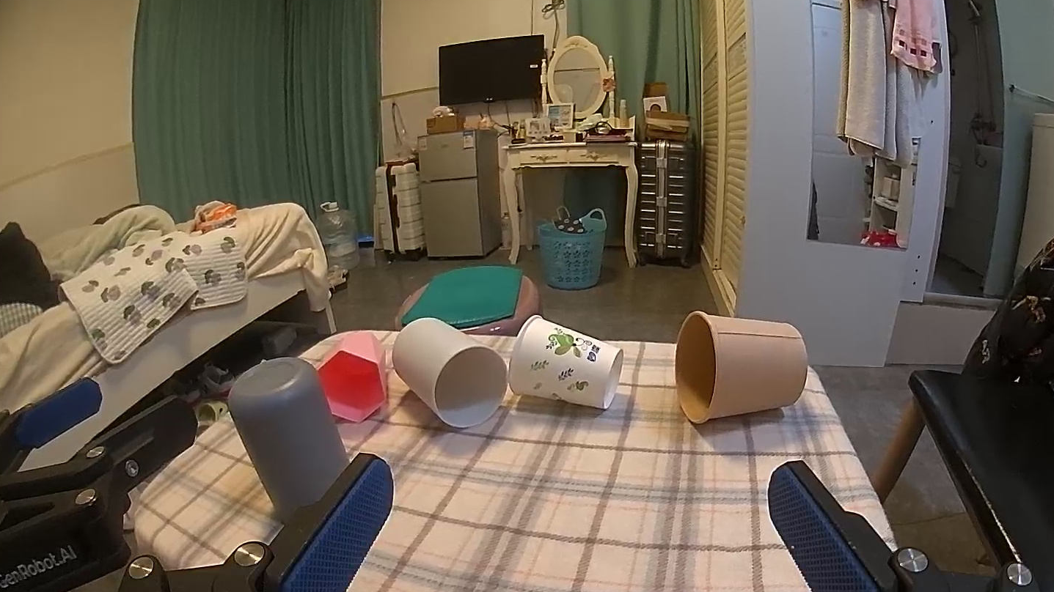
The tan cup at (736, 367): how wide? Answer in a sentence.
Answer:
The tan cup at (736, 367) is roughly 75 mm across.
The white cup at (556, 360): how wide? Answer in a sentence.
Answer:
The white cup at (556, 360) is roughly 58 mm across.
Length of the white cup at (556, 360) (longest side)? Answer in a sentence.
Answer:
Along its longest axis, the white cup at (556, 360) measures 90 mm.
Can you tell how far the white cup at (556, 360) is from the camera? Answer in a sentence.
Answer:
The camera sees the white cup at (556, 360) at a depth of 366 mm.
